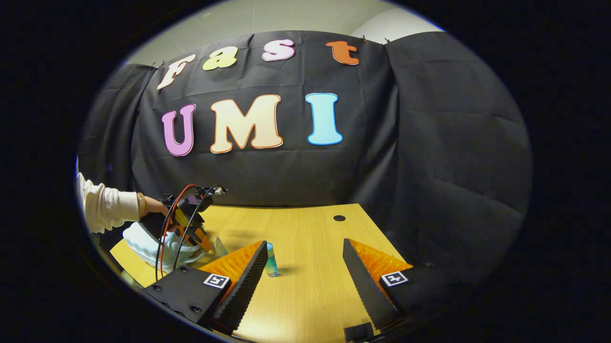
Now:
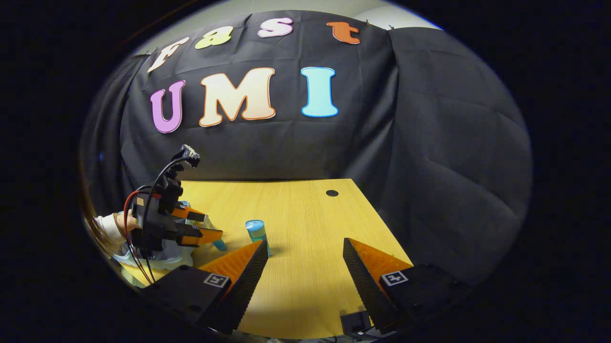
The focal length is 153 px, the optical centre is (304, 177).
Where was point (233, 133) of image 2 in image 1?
[242, 161]
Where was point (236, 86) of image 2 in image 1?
[244, 114]
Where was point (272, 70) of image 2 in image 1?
[278, 98]
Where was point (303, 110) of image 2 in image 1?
[309, 139]
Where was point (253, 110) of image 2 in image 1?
[261, 138]
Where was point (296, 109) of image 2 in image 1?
[302, 138]
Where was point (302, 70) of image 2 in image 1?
[307, 97]
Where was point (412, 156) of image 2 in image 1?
[417, 176]
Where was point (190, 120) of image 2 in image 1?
[202, 145]
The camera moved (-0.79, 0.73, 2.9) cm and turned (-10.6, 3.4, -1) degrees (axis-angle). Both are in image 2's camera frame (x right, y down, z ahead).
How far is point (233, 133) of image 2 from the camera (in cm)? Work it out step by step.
In image 1: (242, 161)
Lens distortion: too large to triangulate
Depth ≈ 65.2 cm
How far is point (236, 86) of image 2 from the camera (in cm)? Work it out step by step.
In image 1: (244, 114)
Lens distortion: too large to triangulate
Depth ≈ 55.9 cm
